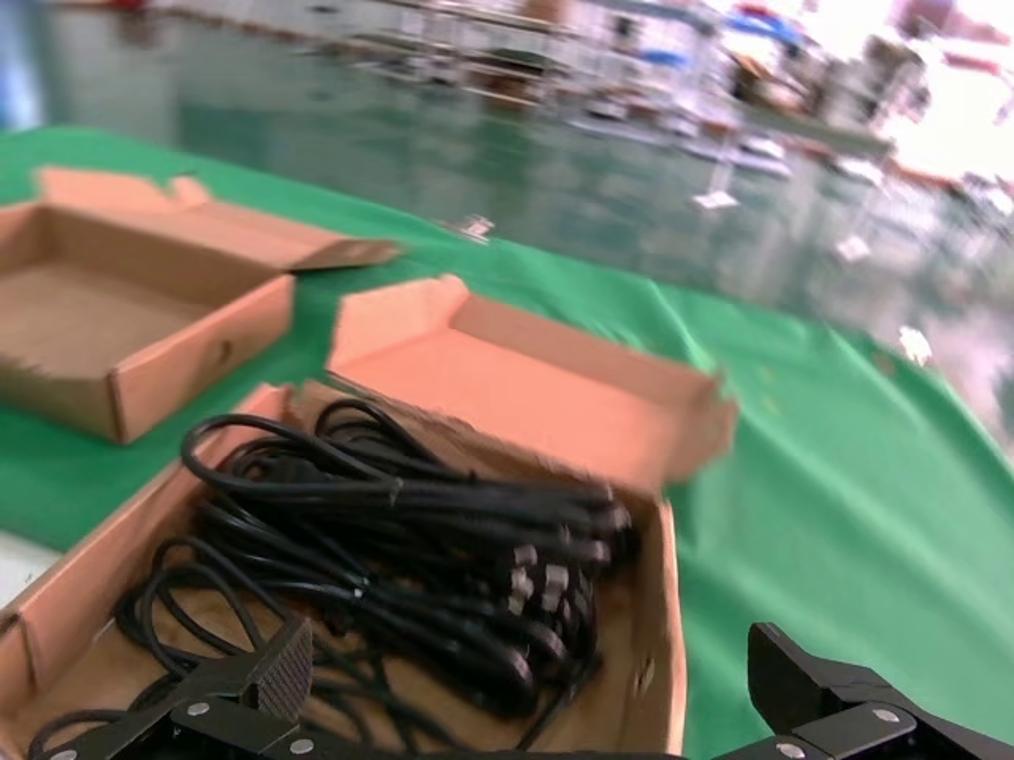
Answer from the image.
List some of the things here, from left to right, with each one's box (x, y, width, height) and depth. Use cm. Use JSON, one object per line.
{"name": "open cardboard box", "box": [0, 168, 398, 274], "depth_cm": 50.7}
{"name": "open cardboard box", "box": [0, 279, 737, 479], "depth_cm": 47.0}
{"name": "black cable", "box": [27, 709, 100, 51], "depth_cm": 23.8}

